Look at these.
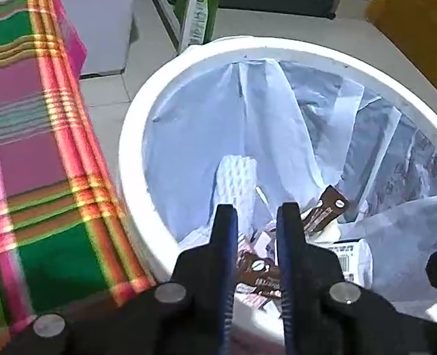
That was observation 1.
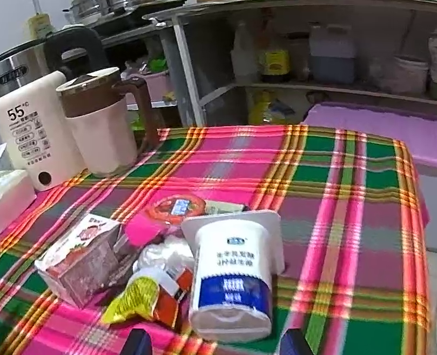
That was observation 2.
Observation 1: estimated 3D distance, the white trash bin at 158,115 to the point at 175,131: 1.1 inches
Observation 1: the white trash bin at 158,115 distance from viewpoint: 9.7 inches
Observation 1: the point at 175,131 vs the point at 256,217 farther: the point at 256,217
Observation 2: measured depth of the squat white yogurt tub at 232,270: 6.8 inches
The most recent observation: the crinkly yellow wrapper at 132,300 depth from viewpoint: 7.8 inches
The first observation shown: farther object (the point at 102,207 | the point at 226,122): the point at 226,122
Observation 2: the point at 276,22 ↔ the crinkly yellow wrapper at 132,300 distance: 45.1 inches
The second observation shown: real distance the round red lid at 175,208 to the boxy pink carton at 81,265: 3.3 inches
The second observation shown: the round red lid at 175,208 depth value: 9.9 inches
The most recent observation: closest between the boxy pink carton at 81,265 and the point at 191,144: the boxy pink carton at 81,265
